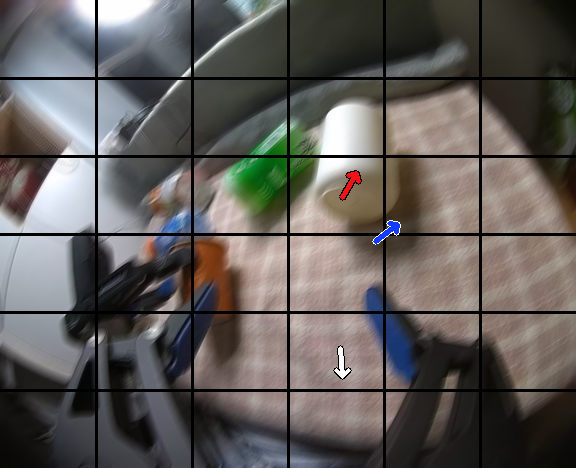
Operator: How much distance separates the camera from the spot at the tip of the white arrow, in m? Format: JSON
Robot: {"result_m": 0.14}
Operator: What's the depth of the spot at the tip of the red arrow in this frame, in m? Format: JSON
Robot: {"result_m": 0.15}
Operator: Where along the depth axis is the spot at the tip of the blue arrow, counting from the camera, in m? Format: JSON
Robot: {"result_m": 0.18}
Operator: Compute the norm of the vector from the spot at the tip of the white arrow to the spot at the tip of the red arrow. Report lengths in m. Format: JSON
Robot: {"result_m": 0.15}
